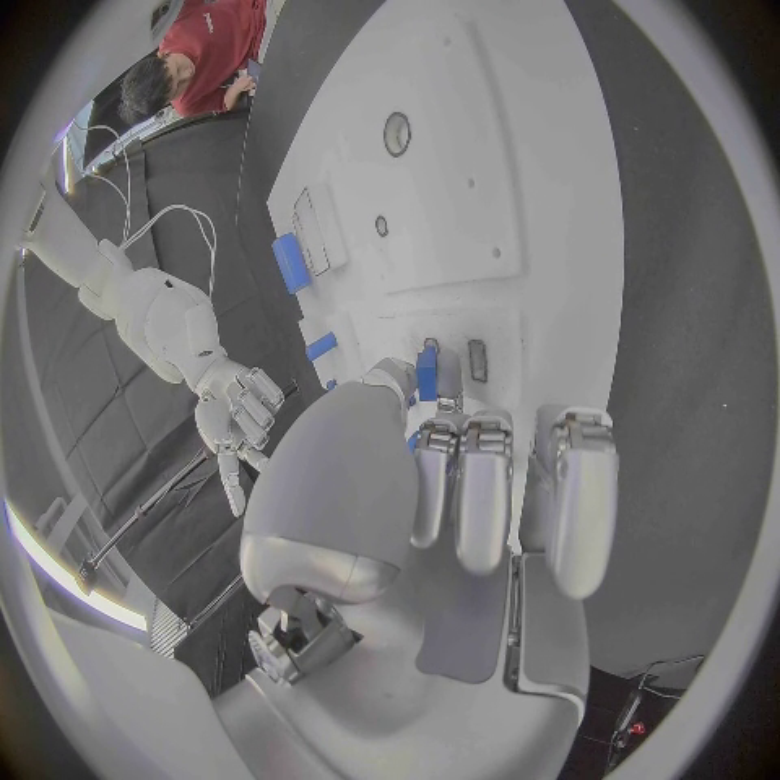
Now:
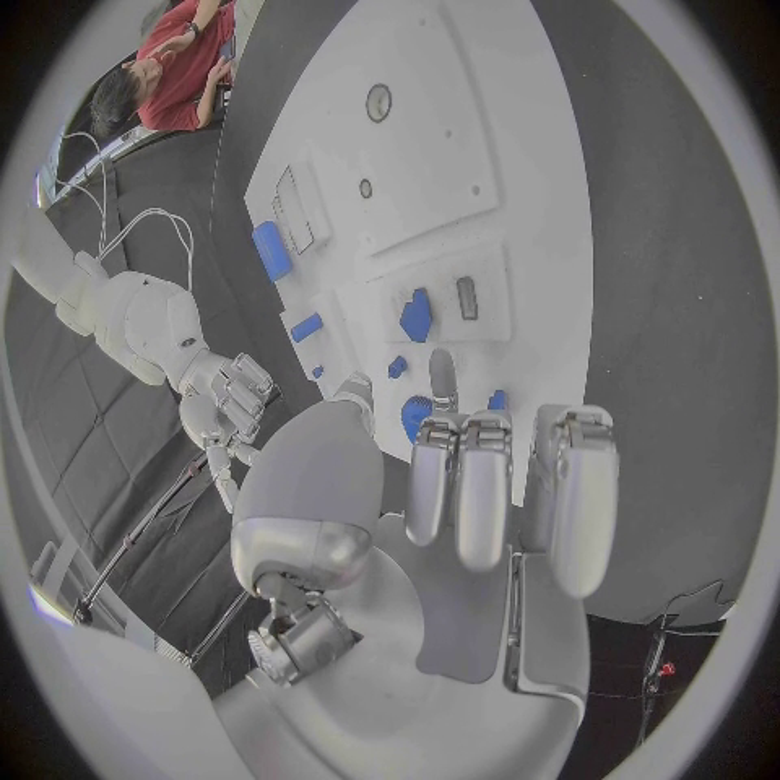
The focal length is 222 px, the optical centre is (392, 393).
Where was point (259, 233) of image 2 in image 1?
[279, 243]
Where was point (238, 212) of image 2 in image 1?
[261, 214]
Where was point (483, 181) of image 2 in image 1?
[505, 243]
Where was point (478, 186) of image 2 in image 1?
[499, 249]
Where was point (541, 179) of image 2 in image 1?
[570, 251]
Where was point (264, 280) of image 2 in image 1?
[284, 289]
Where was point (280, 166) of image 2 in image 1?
[298, 184]
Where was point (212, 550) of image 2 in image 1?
[220, 526]
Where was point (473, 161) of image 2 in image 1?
[496, 219]
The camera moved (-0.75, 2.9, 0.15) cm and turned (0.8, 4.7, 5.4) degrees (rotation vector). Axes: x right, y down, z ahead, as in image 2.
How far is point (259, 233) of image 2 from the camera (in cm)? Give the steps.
Match in image 1: (279, 243)
Lens distortion: too large to triangulate
Depth ≈ 21.0 cm
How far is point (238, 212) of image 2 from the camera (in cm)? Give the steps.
Match in image 1: (261, 214)
Lens distortion: too large to triangulate
Depth ≈ 28.8 cm
